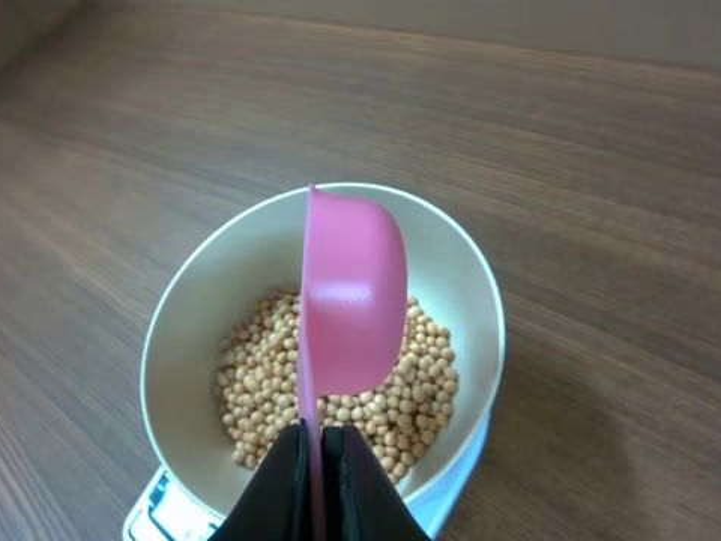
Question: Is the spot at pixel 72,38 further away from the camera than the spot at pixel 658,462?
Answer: yep

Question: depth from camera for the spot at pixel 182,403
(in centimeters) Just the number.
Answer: 23.6

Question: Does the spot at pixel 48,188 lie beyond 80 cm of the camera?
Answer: nope

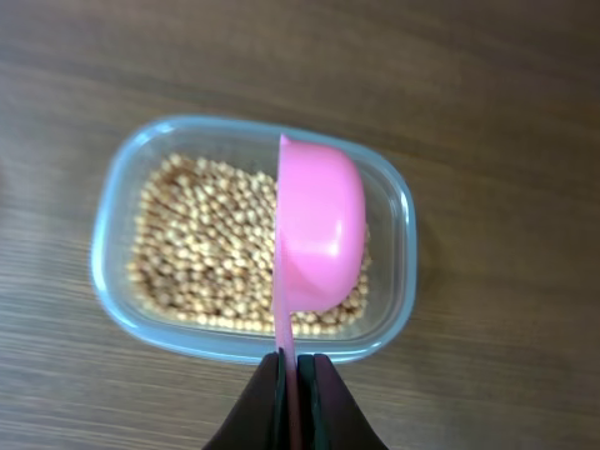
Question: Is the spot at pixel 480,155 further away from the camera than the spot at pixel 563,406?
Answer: yep

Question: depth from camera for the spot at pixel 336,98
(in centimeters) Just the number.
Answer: 32.1

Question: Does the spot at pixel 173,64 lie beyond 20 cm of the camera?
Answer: yep

